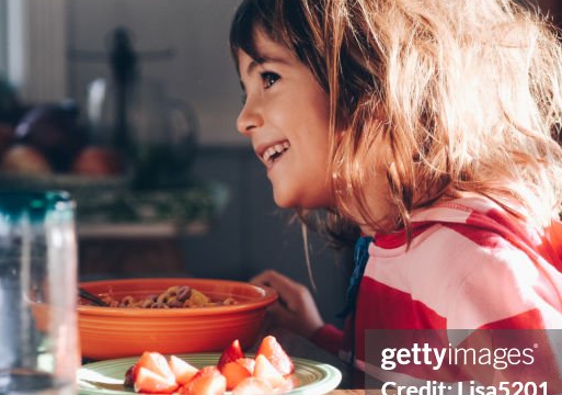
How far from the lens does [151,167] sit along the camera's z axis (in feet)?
9.52

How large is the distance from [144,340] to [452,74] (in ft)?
1.57

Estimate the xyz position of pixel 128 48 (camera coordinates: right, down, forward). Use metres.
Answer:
(-0.39, -0.38, 3.27)

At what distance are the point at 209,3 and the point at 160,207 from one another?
0.85m

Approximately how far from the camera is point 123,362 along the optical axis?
0.91 m

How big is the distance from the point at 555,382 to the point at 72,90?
2.59 metres

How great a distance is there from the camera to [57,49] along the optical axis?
3.40 meters

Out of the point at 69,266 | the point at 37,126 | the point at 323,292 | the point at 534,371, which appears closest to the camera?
the point at 69,266

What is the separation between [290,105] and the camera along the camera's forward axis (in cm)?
131

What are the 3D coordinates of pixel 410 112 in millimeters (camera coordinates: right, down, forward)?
(126, -83, 1252)

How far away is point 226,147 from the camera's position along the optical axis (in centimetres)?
352

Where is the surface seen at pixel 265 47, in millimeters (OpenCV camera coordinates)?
(-16, -153, 1316)

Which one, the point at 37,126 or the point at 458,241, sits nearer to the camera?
the point at 458,241

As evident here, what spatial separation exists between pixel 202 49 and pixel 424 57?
225cm

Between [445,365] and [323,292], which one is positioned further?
[323,292]

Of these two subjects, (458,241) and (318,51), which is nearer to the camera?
(458,241)

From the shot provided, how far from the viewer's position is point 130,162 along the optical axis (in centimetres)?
299

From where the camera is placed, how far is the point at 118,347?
970mm

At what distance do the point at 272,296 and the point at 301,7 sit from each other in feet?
1.21

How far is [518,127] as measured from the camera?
51.2 inches

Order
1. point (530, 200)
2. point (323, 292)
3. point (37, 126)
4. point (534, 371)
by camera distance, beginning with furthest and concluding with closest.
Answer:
point (323, 292) → point (37, 126) → point (530, 200) → point (534, 371)

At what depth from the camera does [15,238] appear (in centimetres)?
63
